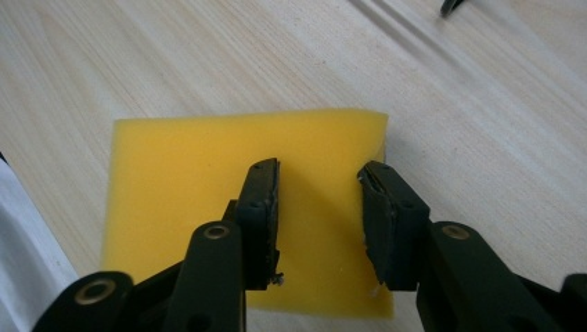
In this picture, how far from the camera is point (x=445, y=300)? Its depth is about 61 mm.
Give me the range from the camera to point (x=366, y=130). The camera is 104 mm from point (x=366, y=130).
checking depth order, point (x=188, y=39) or point (x=212, y=224) nearer the camera? Point (x=212, y=224) is closer to the camera.
Quick one: depth of point (x=267, y=314)? The depth is 118 mm.
Does point (x=295, y=137) or point (x=31, y=230) sit farther from the camera? That would be point (x=31, y=230).
what is distance between point (x=212, y=224) and point (x=31, y=230) I'd say 151 mm.
